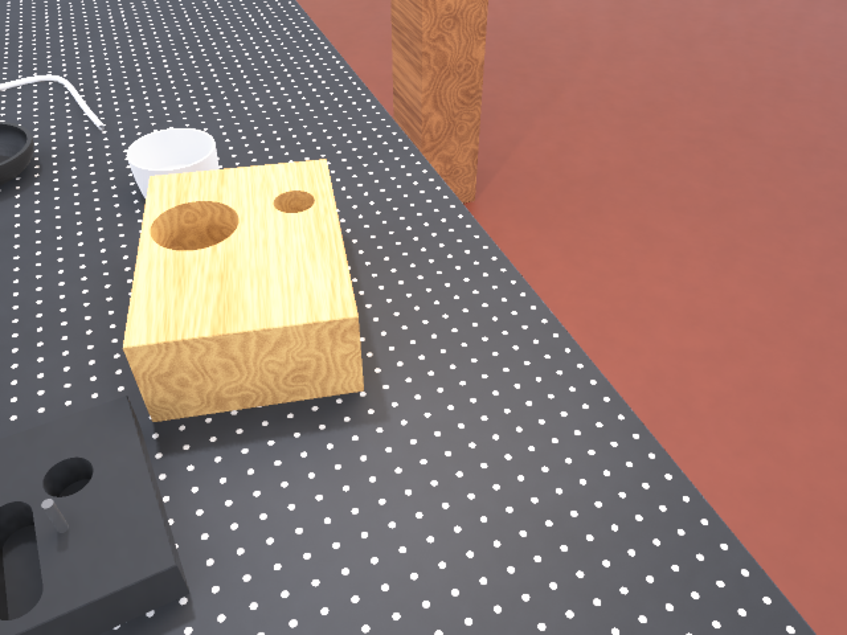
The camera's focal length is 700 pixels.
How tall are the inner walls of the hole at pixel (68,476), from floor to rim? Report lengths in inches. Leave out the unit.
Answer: 0.7
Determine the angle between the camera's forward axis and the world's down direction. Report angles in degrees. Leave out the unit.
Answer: 47
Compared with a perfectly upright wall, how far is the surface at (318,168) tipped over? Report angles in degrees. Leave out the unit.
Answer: 90
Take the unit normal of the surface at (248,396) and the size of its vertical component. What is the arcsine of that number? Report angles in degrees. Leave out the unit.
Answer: 0
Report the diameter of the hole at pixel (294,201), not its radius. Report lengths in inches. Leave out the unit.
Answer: 1.0
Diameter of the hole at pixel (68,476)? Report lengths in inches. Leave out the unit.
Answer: 0.9
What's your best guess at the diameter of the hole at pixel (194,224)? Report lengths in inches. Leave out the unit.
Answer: 2.0
